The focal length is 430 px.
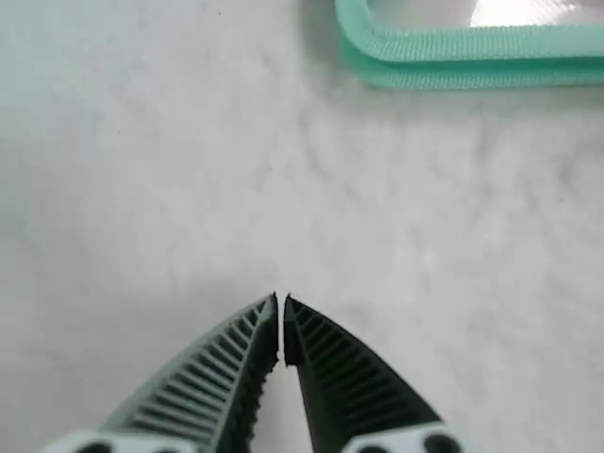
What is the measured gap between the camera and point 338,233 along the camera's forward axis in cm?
21.3

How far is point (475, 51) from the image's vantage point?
19.6cm

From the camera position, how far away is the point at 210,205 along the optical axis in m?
0.219

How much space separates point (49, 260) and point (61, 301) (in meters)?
0.022

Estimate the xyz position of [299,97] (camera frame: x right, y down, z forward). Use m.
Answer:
(-0.002, -0.068, 0.223)

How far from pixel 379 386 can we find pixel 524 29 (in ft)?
0.599

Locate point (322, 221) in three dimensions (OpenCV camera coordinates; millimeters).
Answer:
(10, -3, 215)

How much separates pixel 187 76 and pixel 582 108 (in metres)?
0.203

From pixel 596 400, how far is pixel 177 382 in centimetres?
19.8

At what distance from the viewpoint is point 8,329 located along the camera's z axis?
0.215 m

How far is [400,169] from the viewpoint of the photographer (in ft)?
0.709

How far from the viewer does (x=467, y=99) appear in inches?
8.57

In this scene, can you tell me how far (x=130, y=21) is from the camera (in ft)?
0.760

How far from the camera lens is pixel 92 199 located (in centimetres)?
22.1

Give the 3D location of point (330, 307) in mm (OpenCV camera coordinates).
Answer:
(14, 39, 209)

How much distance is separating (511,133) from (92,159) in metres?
0.215

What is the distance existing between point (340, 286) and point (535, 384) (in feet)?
0.329

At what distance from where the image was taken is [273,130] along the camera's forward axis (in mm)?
222
